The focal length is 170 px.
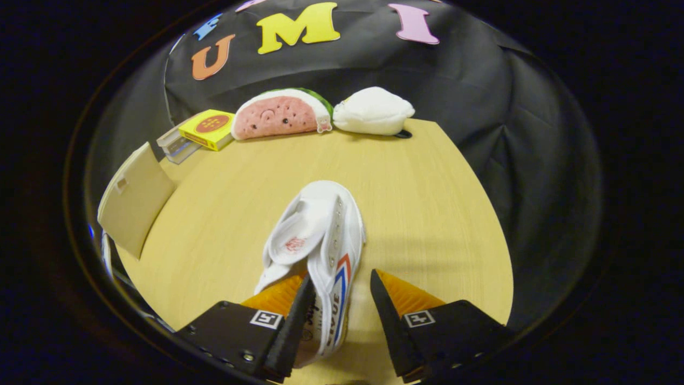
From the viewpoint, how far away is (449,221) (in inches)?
7.86

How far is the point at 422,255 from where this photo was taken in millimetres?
168

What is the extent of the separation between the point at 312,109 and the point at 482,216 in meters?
0.44

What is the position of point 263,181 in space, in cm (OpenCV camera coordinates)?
(-14.7, -2.5, 30.2)

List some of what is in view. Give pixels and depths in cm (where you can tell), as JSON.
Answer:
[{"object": "wooden table", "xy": [428, 214], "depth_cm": 21.2}, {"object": "clear case", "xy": [174, 146]}, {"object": "white canvas shoe", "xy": [315, 230]}, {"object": "watermelon-slice plush", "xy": [280, 114], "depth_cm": 38.2}, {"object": "white plush", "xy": [373, 110], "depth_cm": 34.2}, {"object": "yellow box", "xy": [209, 127], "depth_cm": 42.3}]

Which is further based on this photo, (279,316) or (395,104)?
(395,104)

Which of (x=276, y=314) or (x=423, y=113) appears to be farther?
(x=423, y=113)

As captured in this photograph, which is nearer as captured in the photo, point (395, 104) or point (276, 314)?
point (276, 314)

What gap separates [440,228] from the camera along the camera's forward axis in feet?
0.63

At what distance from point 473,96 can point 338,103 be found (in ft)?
2.02

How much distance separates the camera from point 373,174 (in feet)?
0.96

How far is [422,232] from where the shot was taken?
192 mm

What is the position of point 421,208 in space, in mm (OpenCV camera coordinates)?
(110, 25, 223)

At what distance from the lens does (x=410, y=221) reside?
0.681 ft

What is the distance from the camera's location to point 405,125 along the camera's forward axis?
490 mm

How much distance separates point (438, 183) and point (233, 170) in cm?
42.4

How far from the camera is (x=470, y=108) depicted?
20.59 inches

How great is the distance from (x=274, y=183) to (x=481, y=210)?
35.3 centimetres
